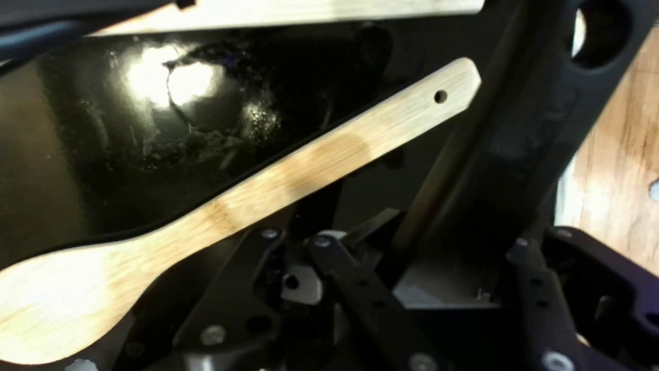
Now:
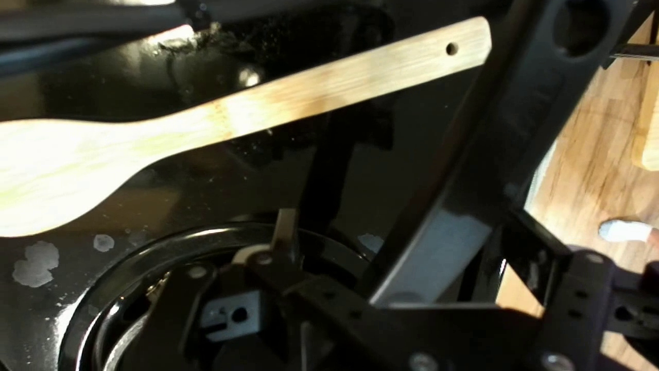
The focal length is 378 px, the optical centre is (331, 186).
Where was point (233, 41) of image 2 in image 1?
[220, 138]
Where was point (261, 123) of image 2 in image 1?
[263, 211]
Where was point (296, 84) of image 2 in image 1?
[289, 167]
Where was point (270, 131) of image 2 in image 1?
[274, 214]
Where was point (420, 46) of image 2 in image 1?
[407, 102]
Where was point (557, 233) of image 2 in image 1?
[604, 203]
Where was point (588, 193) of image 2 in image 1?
[629, 156]
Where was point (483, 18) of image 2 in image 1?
[468, 58]
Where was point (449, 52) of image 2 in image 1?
[438, 101]
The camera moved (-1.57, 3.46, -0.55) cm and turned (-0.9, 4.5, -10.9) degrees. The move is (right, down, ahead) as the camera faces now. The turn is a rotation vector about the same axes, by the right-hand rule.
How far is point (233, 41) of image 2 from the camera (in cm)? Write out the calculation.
Same point in image 1: (220, 138)
Lens distortion: small
Corrected for the turn = (220, 138) rotated by (0.9, -4.5, 10.9) degrees = (199, 107)
Shift in y = 107 - 41 = 66 px
Pixels from centre = 107 - 186 = -79 px
Depth = (focal length * move down - pixels from centre * move ahead) / shift = (378 * 3.46 - (-79) * (-0.55)) / 66 = (1307.88 - 43.45) / 66 = 1264.43 / 66 = 19.2 cm
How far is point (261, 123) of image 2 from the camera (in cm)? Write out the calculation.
Same point in image 1: (263, 211)
Lens distortion: small
Corrected for the turn = (263, 211) rotated by (0.9, -4.5, 10.9) degrees = (229, 189)
Shift in y = 189 - 123 = 66 px
Pixels from centre = 189 - 186 = 3 px
Depth = (focal length * move down - pixels from centre * move ahead) / shift = (378 * 3.46 - 3 * (-0.55)) / 66 = (1307.88 - (-1.65)) / 66 = 1309.53 / 66 = 19.8 cm
